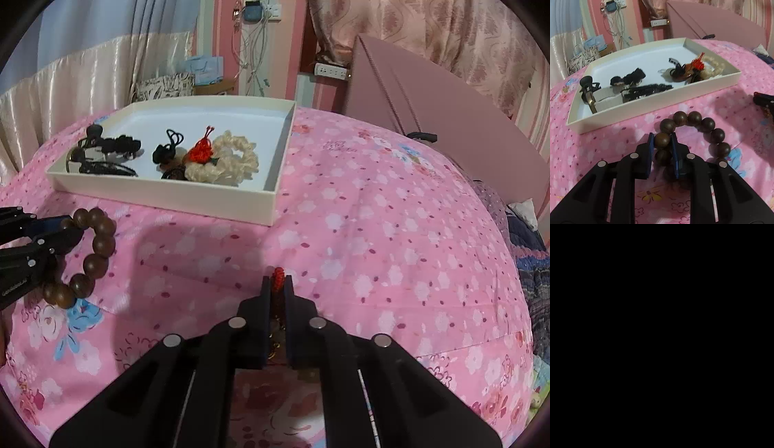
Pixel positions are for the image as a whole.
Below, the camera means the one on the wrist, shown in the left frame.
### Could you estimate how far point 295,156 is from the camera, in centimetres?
23.4 centimetres

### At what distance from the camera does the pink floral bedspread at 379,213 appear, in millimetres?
177 millimetres

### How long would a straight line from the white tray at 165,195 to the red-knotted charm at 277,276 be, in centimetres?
10.9 centimetres

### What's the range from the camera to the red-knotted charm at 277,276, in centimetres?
12.1 centimetres

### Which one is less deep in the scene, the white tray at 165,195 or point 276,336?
point 276,336

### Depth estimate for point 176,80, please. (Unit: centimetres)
56.0 centimetres

